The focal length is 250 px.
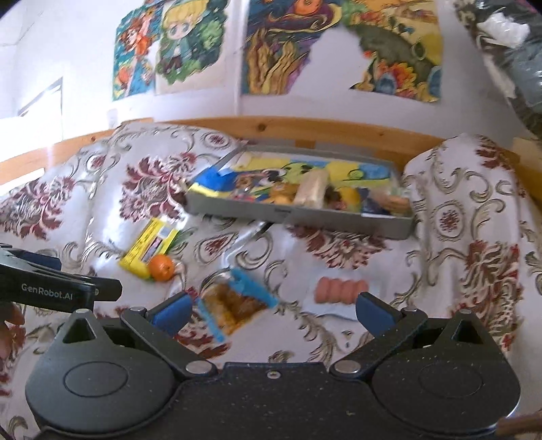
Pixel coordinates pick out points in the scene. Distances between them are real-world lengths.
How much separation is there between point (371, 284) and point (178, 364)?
271 millimetres

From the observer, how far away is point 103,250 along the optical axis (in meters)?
0.30

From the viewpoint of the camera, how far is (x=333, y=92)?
0.56 meters

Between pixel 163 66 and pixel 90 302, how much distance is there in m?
0.81

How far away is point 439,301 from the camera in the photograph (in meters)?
0.23

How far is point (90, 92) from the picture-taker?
743mm

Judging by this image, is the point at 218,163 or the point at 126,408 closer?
the point at 126,408

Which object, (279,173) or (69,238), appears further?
(279,173)

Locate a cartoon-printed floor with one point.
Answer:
(300, 169)

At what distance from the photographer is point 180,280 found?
317mm

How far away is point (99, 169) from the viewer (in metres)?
0.43

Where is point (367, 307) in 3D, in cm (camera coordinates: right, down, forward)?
(4.7, 3.7, 11.8)

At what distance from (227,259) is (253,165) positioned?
29.5 centimetres

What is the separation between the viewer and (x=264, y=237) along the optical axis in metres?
0.35

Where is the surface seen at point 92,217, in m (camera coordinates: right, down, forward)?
(-0.289, -0.026, 0.329)

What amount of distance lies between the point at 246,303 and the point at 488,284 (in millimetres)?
280

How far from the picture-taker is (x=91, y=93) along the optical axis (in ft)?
2.43
